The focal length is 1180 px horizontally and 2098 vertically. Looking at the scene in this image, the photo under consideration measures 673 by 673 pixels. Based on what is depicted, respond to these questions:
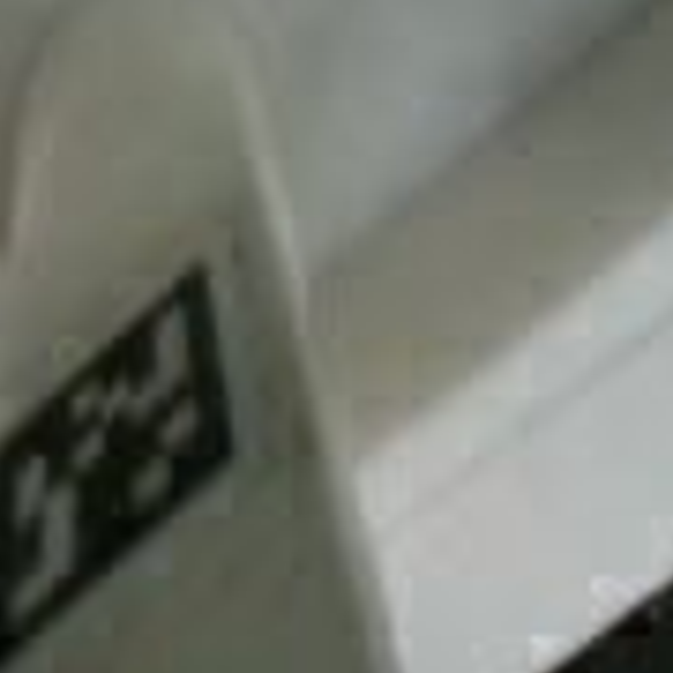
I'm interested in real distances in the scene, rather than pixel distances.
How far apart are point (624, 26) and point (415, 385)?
0.135ft

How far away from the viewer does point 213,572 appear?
7.3 centimetres

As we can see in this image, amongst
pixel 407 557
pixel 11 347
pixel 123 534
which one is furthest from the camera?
pixel 407 557

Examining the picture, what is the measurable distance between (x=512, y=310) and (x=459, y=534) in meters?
0.016

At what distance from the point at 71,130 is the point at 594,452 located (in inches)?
2.51

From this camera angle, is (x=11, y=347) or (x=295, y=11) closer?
(x=11, y=347)

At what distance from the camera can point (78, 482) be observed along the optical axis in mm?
86

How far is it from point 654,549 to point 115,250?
0.243ft

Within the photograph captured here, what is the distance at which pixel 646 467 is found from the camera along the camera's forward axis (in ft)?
0.476

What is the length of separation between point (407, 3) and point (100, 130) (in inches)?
1.73

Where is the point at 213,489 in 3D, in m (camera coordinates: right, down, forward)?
(-0.008, 0.006, 0.077)

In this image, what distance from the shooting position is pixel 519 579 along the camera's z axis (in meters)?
0.145

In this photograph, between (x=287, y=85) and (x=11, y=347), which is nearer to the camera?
(x=11, y=347)

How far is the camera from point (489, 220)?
0.478ft

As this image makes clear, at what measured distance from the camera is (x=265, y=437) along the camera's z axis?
3.05 inches

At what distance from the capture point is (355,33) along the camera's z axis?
0.489ft

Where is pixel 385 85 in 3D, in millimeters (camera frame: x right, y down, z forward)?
(6, -18, 151)

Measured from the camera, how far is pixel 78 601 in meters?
0.077

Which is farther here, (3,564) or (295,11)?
(295,11)

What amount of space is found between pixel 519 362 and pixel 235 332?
5.6cm

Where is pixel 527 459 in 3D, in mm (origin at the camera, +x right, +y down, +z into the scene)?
(22, 8, 140)

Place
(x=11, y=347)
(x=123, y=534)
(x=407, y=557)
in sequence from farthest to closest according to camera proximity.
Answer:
(x=407, y=557), (x=11, y=347), (x=123, y=534)

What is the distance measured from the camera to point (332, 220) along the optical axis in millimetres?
154
